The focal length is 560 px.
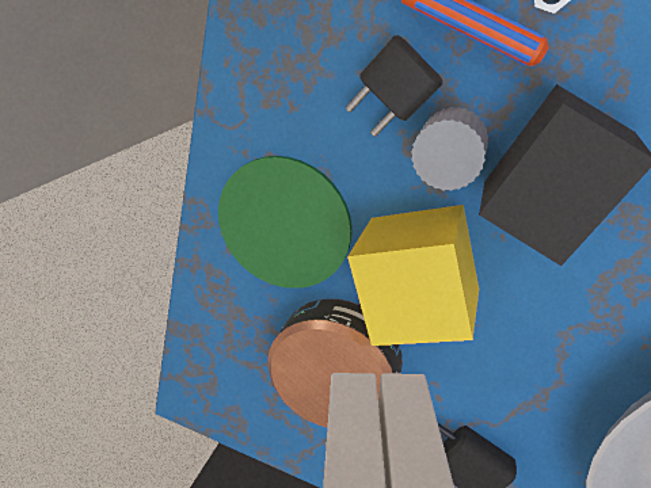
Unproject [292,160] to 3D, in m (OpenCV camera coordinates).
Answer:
(-0.020, -0.050, 0.337)

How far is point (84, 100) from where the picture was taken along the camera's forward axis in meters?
0.793

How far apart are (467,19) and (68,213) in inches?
55.76

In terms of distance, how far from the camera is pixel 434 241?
0.923ft

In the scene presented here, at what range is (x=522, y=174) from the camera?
9.98 inches

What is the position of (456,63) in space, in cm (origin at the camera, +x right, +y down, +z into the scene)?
(6.7, -9.3, 29.1)

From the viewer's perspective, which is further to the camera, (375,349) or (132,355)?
(132,355)

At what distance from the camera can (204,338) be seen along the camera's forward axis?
42.3 centimetres

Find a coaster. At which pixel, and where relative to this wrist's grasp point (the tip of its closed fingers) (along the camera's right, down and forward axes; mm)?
(285, 221), offset (-35, -47, 244)

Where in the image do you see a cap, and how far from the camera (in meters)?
(450, 148), 0.278 meters

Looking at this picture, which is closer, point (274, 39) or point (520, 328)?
point (274, 39)

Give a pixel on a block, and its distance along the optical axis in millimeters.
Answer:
[563,175], 249 millimeters

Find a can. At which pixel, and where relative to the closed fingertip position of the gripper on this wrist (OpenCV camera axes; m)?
[324, 351], offset (-0.010, 0.034, 0.238)

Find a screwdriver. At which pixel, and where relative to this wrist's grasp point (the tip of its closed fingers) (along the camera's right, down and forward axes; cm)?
(486, 27), offset (6.6, -13.5, 15.6)

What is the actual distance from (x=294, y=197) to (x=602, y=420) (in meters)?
0.236

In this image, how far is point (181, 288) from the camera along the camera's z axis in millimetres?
409

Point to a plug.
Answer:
(398,82)

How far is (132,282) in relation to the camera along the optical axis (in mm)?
1509

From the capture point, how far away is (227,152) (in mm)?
352

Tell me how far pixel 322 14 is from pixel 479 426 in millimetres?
279

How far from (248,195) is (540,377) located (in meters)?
0.215

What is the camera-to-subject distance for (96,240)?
1.485m
